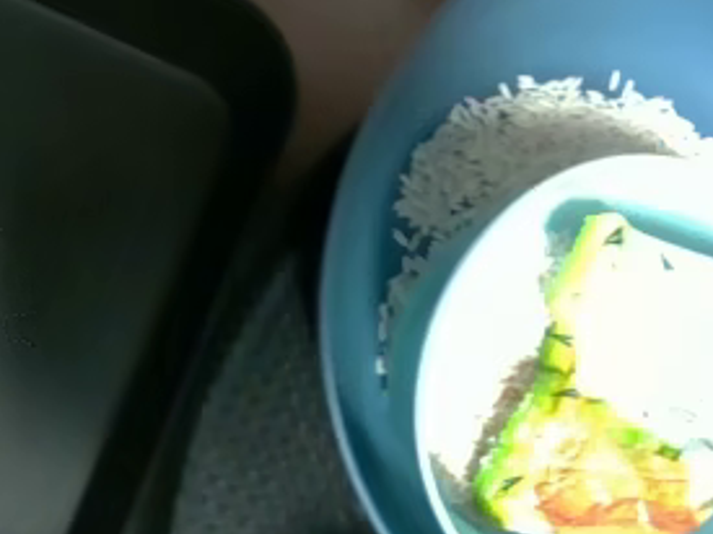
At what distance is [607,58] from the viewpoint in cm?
26.7

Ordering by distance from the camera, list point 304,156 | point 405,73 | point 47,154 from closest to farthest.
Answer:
1. point 405,73
2. point 47,154
3. point 304,156

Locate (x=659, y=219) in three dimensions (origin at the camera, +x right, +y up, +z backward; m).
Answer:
(0.077, 0.012, -0.238)

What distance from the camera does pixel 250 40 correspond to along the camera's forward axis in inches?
8.88

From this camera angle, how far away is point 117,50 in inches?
9.61

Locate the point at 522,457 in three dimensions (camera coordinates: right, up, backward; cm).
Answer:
(4.4, -5.2, -23.5)

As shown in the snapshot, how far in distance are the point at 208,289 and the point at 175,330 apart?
23 millimetres

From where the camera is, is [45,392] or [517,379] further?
[517,379]

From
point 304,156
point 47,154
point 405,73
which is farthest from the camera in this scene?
point 304,156

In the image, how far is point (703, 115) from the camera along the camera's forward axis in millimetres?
283

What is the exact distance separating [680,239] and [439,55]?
80 millimetres

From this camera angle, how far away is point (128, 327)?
0.237 m

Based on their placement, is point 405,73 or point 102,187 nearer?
point 405,73

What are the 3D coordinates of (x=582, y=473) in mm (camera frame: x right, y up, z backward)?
(59, -55, -235)

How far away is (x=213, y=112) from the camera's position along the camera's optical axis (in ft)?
0.825

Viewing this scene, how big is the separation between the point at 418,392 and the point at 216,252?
6.7cm

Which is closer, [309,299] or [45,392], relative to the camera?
[45,392]

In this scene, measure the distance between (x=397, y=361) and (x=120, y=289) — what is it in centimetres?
8.1

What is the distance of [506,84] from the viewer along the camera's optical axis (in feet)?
0.843

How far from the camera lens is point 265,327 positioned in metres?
0.247

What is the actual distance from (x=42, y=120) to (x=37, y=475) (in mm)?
102

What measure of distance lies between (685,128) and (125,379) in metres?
0.187

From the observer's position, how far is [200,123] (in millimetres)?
250
